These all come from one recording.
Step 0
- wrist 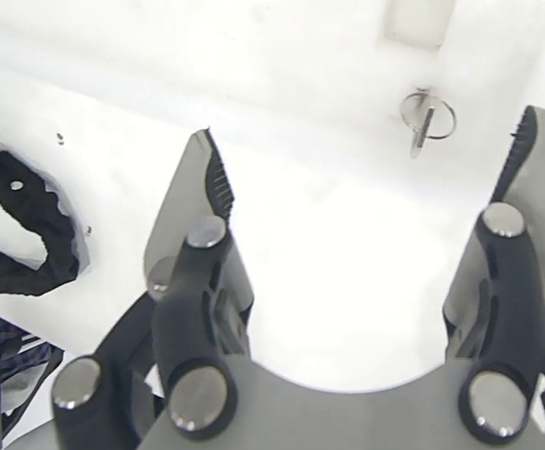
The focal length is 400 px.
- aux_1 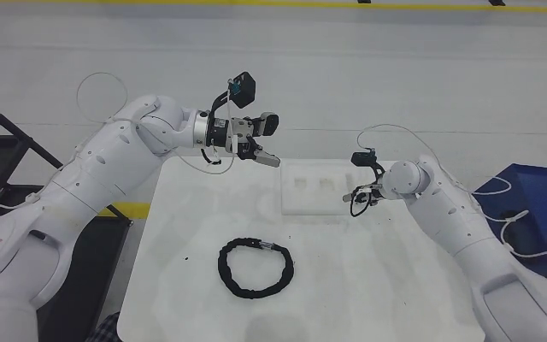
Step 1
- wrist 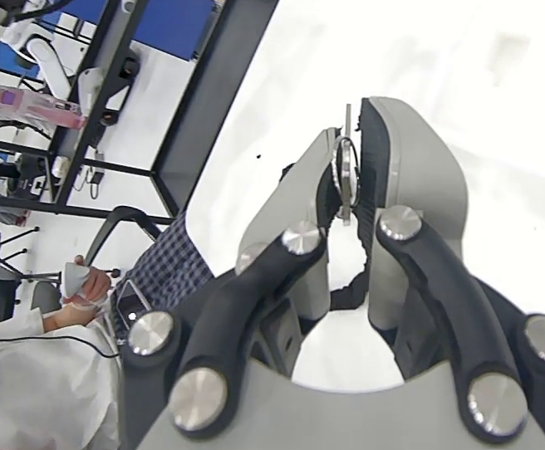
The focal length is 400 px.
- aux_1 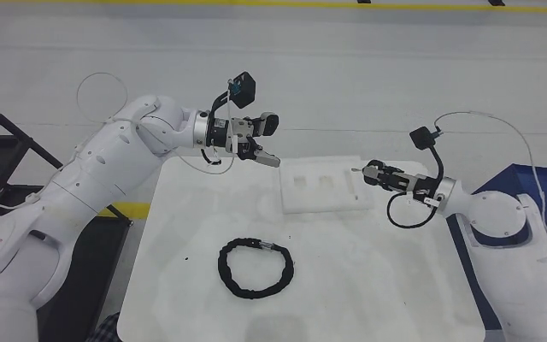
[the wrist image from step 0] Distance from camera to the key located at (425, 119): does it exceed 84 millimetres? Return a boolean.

true

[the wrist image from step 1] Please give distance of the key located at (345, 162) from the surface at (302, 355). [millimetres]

Somewhere around 498 millimetres.

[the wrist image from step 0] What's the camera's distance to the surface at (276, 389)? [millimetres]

Approximately 70 millimetres.

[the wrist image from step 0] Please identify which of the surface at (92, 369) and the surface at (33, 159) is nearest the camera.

Going with the surface at (92, 369).

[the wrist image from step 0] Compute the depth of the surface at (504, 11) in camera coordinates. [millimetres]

About 108 millimetres.

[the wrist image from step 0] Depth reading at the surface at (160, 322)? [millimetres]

The depth is 84 millimetres.

